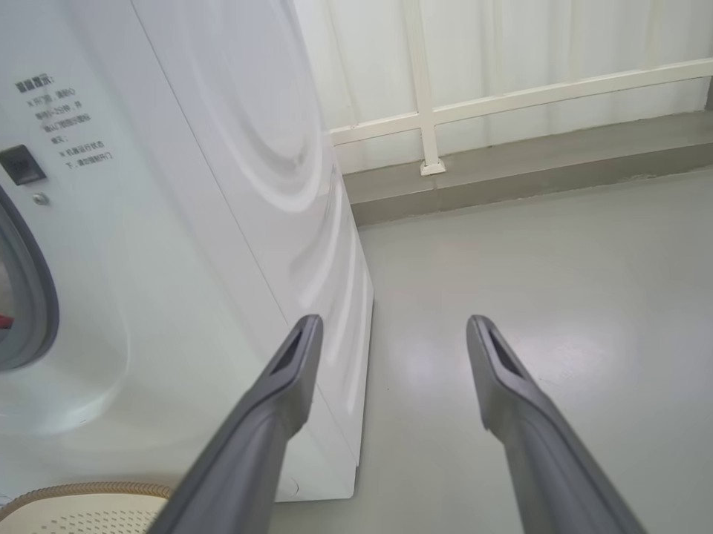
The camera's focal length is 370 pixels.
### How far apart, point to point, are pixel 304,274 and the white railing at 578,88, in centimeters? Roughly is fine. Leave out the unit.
107

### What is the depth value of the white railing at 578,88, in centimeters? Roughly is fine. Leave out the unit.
104

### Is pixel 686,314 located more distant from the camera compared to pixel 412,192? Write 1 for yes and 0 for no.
0

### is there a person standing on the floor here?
no, nobody's there

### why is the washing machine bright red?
it's actually white, not red.

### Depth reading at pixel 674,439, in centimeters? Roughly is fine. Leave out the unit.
42

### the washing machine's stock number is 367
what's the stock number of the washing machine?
367

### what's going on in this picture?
a gripper with two grey fingers is pointed at a smooth grey floor, with a white washing machine and part of a basket on the left and a white railing at the back.

